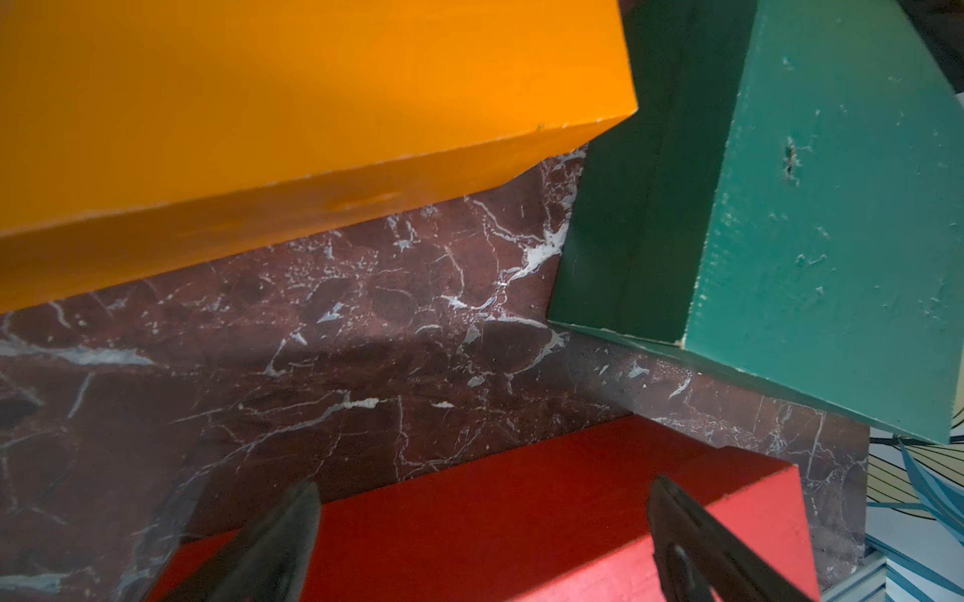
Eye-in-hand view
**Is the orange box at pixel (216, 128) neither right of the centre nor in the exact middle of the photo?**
Yes

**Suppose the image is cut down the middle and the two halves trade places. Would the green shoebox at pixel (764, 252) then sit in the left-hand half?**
Yes

